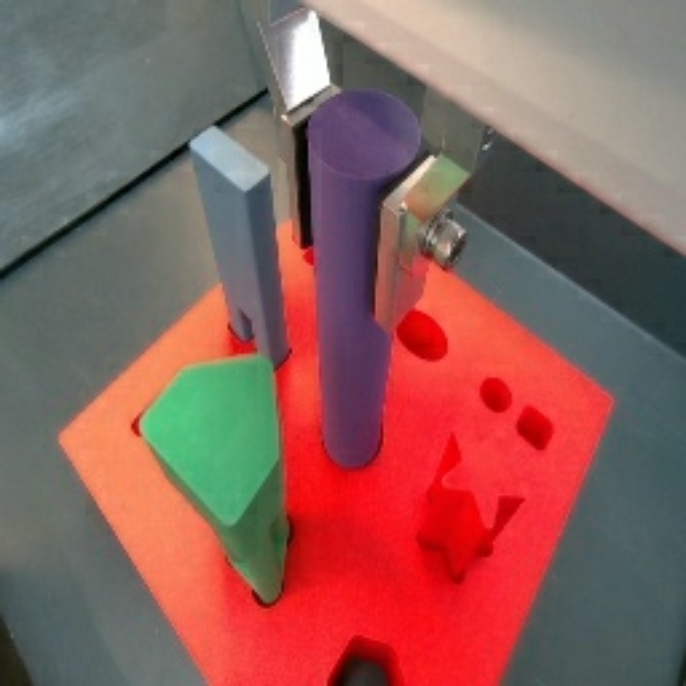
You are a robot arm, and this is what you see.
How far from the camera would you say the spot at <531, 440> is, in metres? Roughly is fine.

0.26 metres

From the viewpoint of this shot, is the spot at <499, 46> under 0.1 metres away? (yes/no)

yes

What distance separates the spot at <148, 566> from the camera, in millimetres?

202 millimetres

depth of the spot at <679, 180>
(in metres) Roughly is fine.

0.06 metres

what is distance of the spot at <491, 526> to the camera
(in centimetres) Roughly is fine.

16 centimetres

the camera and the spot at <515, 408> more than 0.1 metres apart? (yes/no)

yes

